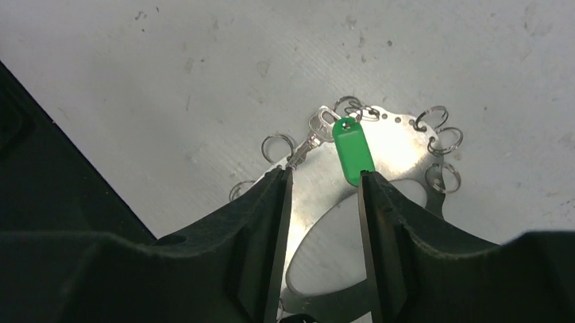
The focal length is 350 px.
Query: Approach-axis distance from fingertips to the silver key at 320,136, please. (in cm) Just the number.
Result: 8
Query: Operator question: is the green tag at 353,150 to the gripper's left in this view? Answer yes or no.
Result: No.
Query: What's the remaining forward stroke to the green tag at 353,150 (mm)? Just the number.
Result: 63
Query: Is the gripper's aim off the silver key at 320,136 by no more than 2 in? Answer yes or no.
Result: No.
